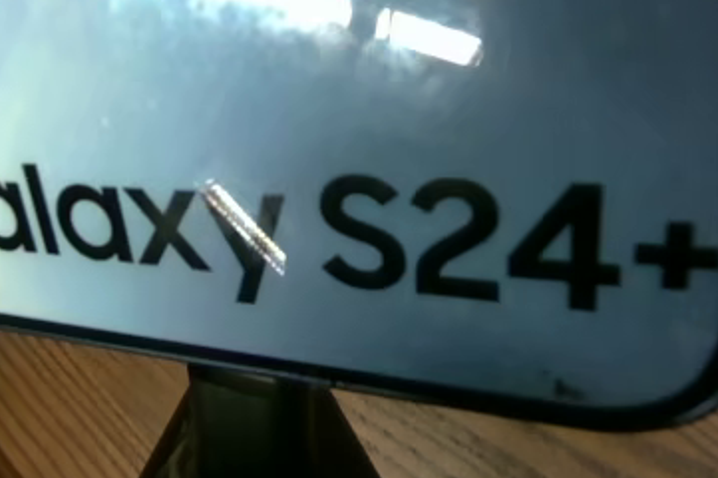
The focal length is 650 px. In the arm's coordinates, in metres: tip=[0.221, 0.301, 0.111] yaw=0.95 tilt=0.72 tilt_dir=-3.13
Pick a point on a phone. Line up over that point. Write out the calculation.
Phone: pixel (331, 96)
Going straight down, the gripper lands at: (462, 341)
Gap right in the picture ≈ 0.028 m (measured in the arm's xy plane; from this camera angle, the point appears left of the landing spot)
Gap up in the picture ≈ 0.035 m
Picture right, in the arm's axes = (cos(yaw), sin(yaw)) = (cos(0.95), sin(0.95)) = (0.582, 0.813)
Picture up, in the arm's axes = (-sin(yaw), cos(yaw)) = (-0.813, 0.582)
Move = gap right * picture right + gap up * picture up = 0.028 * (0.582, 0.813) + 0.035 * (-0.813, 0.582) = (-0.012, 0.043) m
Target = tip + move = (0.221, 0.301) + (-0.012, 0.043) = (0.209, 0.344) m
Length of the move = sqrt((-0.012)^2 + 0.043^2) = 0.045 m
Lined up to begin with (within 0.02 m)? 0.045 >= 0.02, so no
